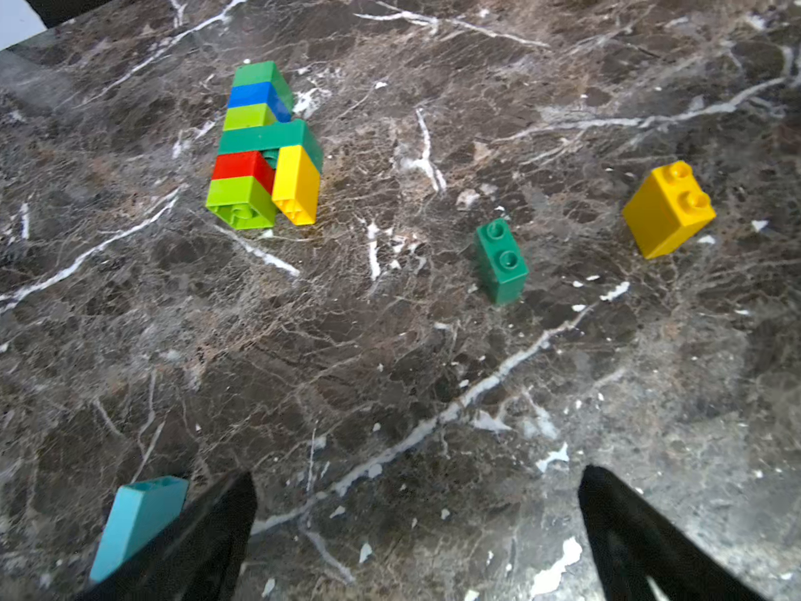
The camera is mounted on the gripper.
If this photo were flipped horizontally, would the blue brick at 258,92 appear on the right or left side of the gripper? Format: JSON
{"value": "right"}
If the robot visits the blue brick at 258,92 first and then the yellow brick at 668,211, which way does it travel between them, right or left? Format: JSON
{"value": "right"}
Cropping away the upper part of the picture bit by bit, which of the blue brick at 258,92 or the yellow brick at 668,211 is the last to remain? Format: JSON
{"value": "the yellow brick"}
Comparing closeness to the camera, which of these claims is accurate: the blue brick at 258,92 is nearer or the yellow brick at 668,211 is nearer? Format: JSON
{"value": "the yellow brick is nearer"}
